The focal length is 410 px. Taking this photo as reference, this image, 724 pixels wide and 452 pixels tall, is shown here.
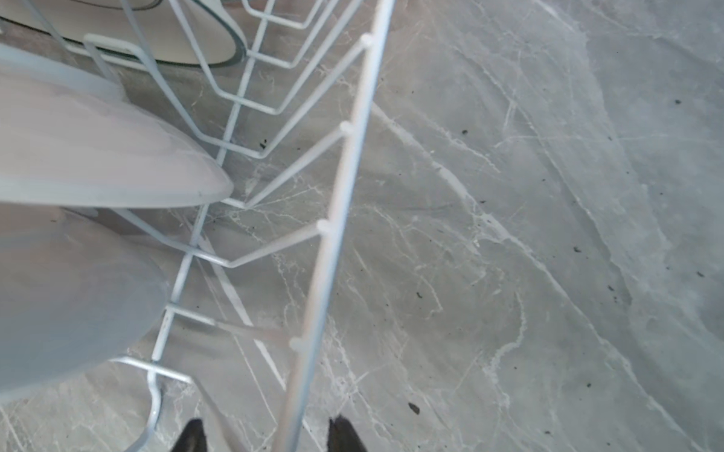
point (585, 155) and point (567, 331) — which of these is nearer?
point (567, 331)

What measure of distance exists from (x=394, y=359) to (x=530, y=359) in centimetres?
6.3

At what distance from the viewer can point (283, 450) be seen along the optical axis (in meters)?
0.081

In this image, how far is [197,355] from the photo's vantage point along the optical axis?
185 millimetres

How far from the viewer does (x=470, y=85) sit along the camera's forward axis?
0.249m

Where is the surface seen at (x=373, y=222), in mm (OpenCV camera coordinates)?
(4, -2, 218)

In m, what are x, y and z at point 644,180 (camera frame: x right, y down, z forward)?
(0.141, -0.023, 0.250)

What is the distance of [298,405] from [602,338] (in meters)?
0.186

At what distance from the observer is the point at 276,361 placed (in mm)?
192

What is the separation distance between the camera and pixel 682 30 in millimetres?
281

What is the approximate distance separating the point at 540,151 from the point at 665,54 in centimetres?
9.8

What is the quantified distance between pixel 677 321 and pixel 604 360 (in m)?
0.041

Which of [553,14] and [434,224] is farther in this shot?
[553,14]

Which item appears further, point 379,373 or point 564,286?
point 564,286

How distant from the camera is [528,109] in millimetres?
251

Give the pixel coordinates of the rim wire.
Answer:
[334,207]

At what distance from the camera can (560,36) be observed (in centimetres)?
26.7

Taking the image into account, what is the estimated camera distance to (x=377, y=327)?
20.5 cm
